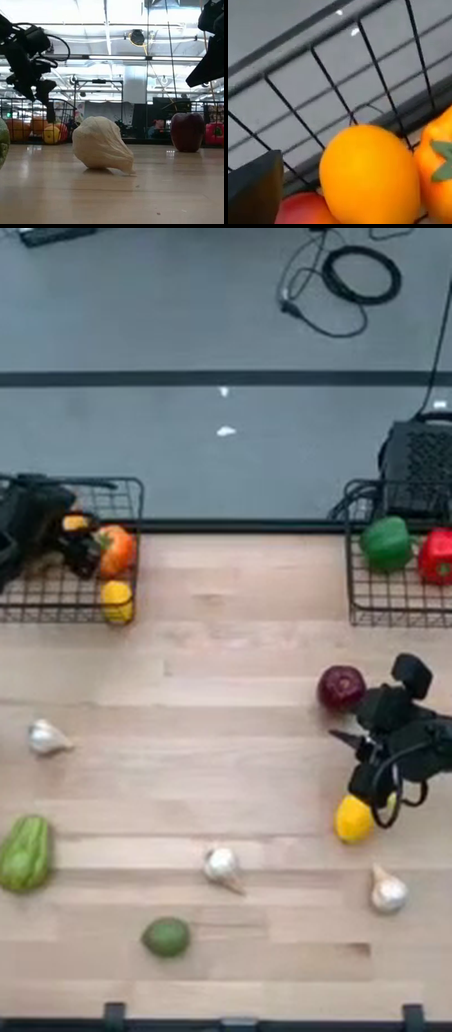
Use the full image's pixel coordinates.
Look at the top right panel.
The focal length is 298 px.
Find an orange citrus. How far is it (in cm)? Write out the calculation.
Pixel: (370, 182)
Opposite edges: (320, 183), (419, 183)
Apparent size = 419 - 320 = 99 px
Physical size ≈ 5.6 cm
Distance from the camera = focal length * physical size / apparent size = 298 * 5.6 / 99 = 16.9 cm
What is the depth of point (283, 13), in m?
1.62
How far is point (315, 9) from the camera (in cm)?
155.7
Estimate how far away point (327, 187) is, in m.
0.17
